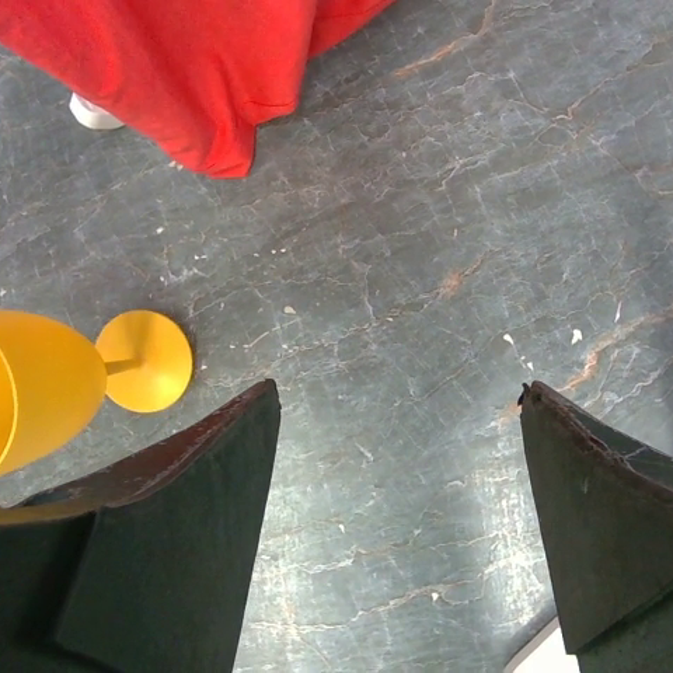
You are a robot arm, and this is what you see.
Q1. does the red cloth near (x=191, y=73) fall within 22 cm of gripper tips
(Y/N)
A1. N

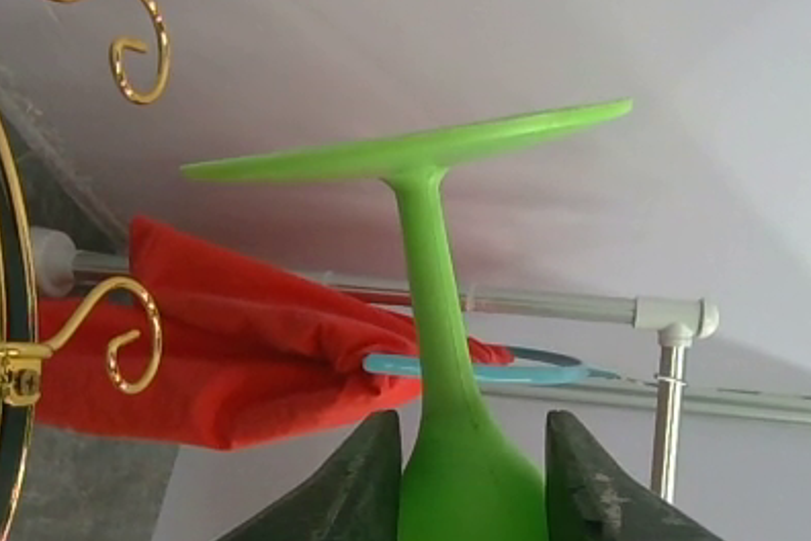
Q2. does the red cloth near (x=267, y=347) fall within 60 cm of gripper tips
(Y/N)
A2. Y

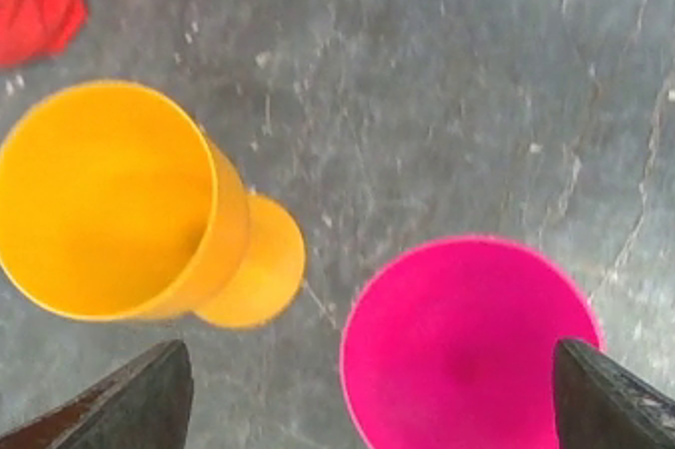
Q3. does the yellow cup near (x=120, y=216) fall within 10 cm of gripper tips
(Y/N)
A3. N

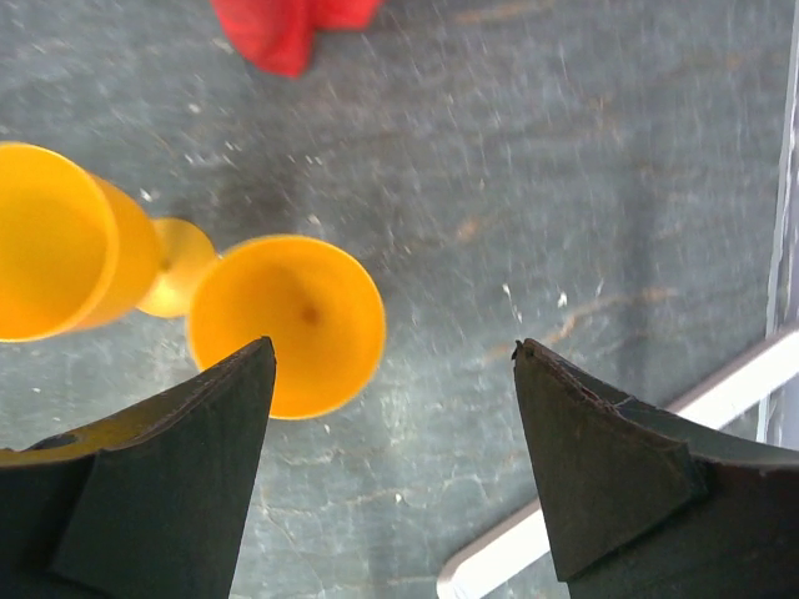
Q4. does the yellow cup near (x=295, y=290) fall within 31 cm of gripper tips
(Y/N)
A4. Y

